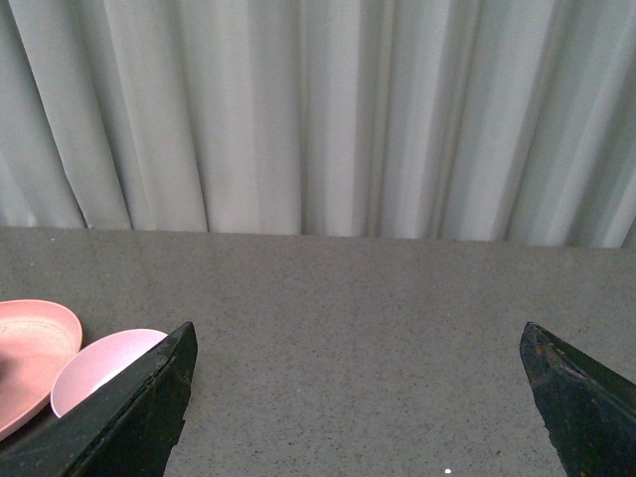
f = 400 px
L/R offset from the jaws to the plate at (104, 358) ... 10 inches left.
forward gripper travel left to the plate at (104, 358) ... 9 inches.
